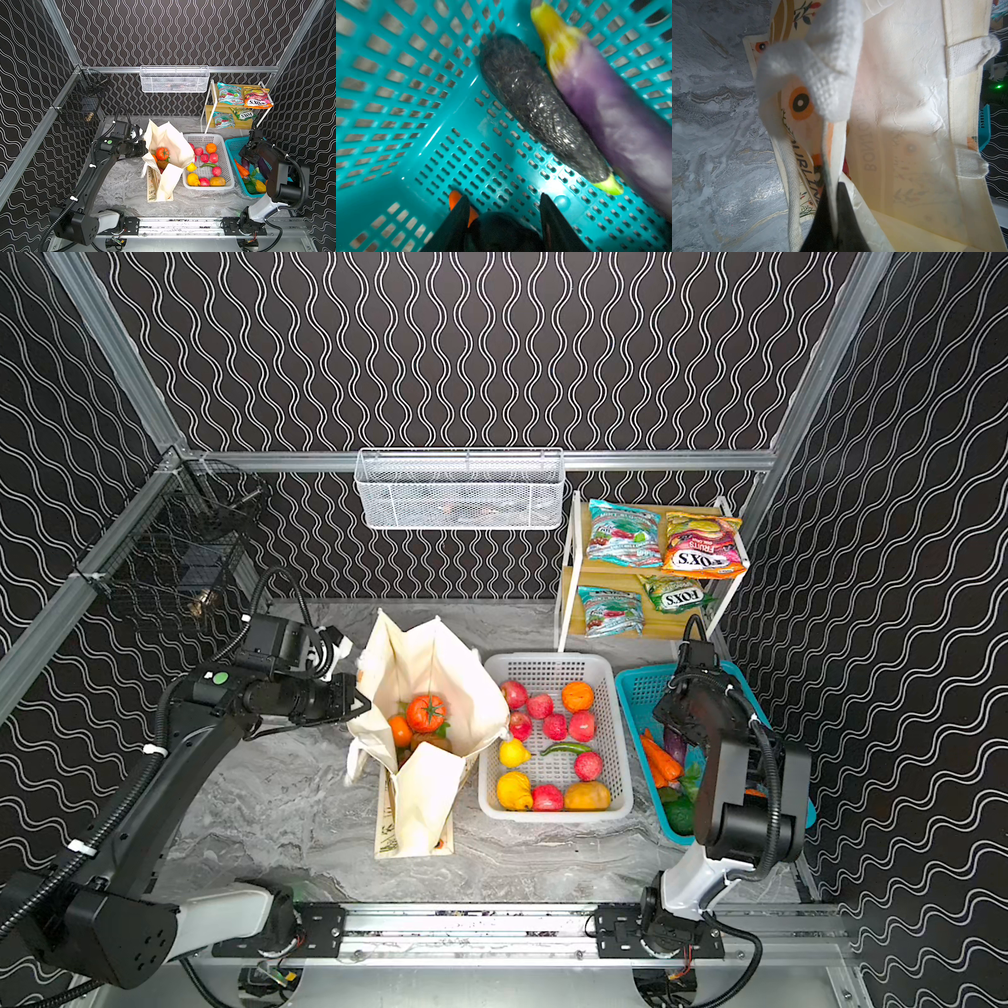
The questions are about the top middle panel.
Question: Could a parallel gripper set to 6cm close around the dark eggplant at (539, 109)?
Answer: yes

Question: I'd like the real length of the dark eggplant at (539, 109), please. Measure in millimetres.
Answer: 123mm

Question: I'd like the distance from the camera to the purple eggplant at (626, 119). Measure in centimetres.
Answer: 9.2cm

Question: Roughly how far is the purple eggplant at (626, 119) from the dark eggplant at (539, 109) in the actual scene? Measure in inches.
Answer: 2.2in

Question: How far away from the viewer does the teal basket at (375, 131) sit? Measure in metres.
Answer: 0.089m

